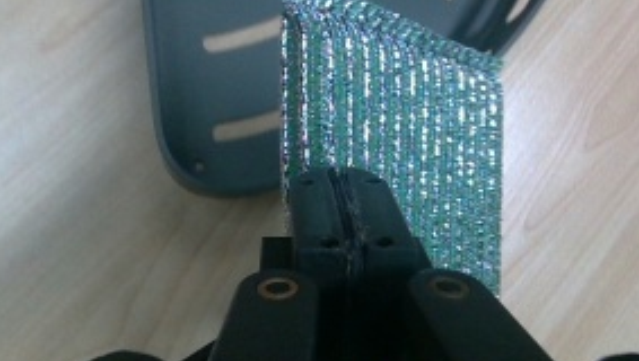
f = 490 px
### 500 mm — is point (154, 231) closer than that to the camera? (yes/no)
Yes

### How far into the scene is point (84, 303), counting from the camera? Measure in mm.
200 mm

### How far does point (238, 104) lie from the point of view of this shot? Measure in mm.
222 mm

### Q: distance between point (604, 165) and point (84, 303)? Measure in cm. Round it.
27 cm

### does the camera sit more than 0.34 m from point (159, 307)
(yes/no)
No

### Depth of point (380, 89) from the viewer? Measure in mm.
149 mm

